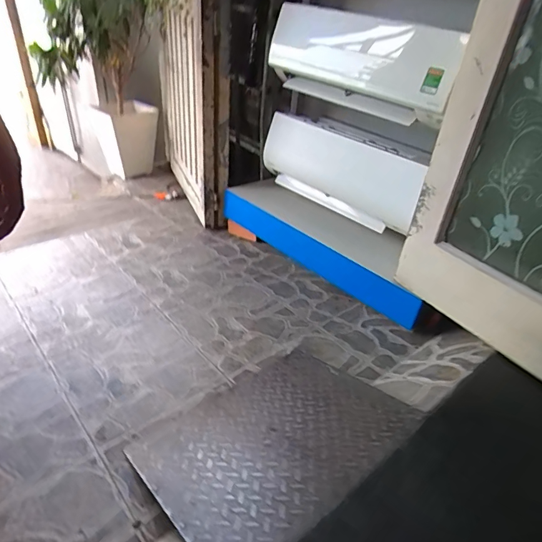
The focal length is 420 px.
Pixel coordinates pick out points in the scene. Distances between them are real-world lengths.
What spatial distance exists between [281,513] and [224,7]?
5.997 ft

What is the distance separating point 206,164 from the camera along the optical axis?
6.223 feet

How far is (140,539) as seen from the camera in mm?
878

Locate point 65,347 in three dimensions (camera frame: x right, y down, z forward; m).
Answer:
(-0.665, 0.247, 1.351)

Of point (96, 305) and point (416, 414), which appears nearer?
point (416, 414)

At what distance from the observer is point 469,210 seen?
49.55 inches

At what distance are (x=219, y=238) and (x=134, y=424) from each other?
1.09 meters

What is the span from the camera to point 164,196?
7.963ft

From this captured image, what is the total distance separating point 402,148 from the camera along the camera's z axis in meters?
1.51

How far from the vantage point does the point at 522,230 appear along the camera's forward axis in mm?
1166

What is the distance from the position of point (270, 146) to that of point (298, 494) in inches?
58.42

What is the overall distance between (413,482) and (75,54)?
8.706ft

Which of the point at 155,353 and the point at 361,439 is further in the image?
the point at 155,353

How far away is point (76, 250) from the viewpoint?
1.90 meters

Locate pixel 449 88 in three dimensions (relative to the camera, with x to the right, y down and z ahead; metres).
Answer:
(0.569, -0.581, 1.329)

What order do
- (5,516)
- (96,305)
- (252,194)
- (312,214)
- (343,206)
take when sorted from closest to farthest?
(5,516), (96,305), (343,206), (312,214), (252,194)

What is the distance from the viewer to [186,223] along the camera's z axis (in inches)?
85.39

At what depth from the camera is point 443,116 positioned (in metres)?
1.30

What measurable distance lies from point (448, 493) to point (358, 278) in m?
0.83

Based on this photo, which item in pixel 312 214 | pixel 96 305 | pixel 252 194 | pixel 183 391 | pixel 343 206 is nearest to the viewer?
pixel 183 391

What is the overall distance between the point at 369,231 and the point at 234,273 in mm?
586

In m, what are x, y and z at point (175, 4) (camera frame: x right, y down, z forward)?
(-0.431, -1.197, 1.877)

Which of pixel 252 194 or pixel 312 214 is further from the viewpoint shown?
pixel 252 194
